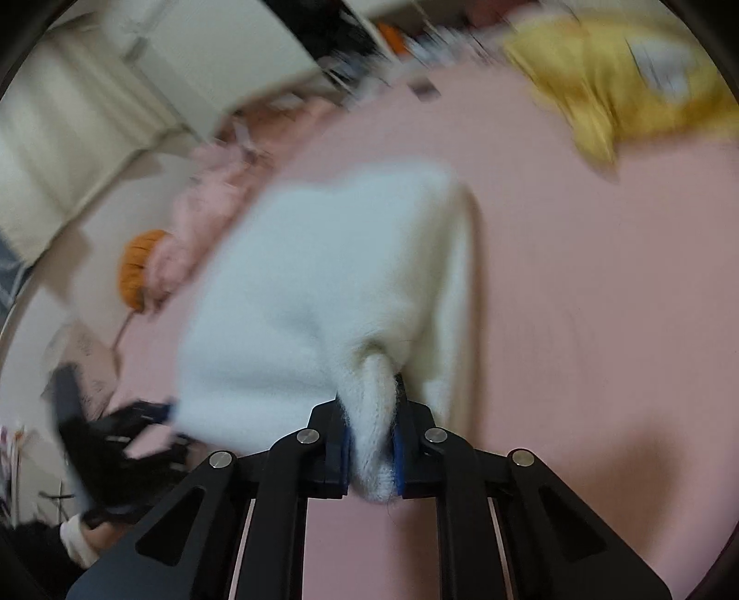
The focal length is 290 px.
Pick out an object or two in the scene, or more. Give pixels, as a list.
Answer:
- white sweater (314, 296)

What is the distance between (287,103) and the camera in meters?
0.984

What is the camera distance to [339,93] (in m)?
1.076

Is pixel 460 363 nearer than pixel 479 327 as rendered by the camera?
Yes

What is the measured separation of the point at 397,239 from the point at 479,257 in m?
0.082

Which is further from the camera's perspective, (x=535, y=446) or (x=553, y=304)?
(x=553, y=304)

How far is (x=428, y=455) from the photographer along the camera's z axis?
0.238ft

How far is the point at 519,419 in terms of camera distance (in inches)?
4.84

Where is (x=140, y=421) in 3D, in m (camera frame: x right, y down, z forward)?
(-0.218, 0.106, 0.190)

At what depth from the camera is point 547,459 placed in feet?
0.337

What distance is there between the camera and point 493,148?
10.64 inches

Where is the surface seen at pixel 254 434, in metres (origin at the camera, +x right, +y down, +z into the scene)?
(-0.062, 0.068, 0.137)

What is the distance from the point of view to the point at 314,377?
135 mm

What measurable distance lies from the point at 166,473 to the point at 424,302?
23.1cm

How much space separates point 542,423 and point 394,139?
49.0 cm

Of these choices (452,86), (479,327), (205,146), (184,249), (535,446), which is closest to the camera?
(535,446)

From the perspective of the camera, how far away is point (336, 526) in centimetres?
13.5

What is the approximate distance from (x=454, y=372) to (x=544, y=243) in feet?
0.402
